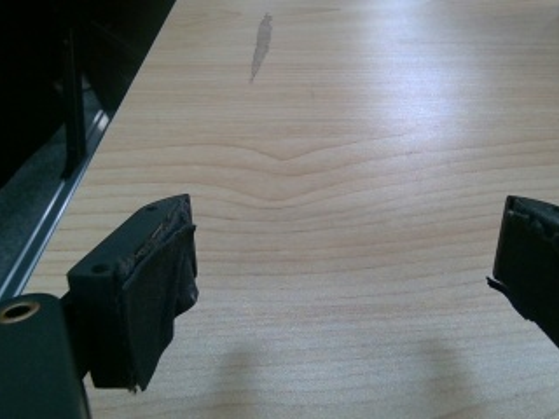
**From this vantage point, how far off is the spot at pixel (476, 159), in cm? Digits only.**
16.4

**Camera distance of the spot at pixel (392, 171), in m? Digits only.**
0.163

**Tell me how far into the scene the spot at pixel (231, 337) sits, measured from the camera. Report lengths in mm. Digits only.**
121

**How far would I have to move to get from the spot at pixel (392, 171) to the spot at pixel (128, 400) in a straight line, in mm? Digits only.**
128

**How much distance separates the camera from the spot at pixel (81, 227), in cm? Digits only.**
15.6

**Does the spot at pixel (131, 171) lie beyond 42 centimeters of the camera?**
No.

